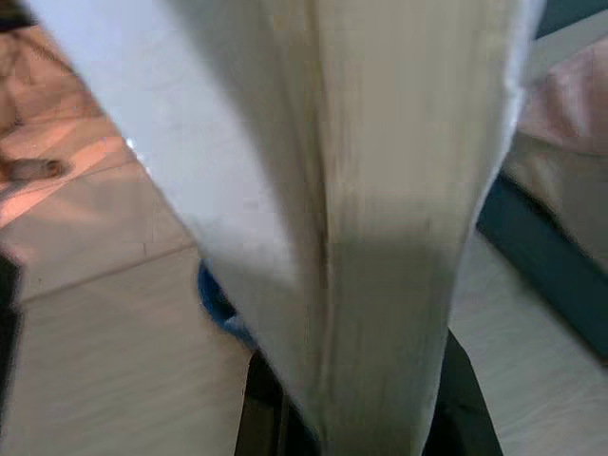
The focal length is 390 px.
Tell me if the spot at pixel x=549, y=174 is nearer to the camera than 11 in. Yes or no? -> No.
Tell me if the spot at pixel x=395, y=109 is nearer to the camera than 4 in. Yes or no? -> Yes.
Tell me if the spot at pixel x=552, y=181 is nearer to the camera than 40 in. Yes or no? -> Yes.
Tell me if the spot at pixel x=202, y=37 is nearer to the camera than 4 in. Yes or no? -> Yes.
Tell me if the spot at pixel x=405, y=89 is nearer to the camera than 0.96 in. Yes or no? -> No.
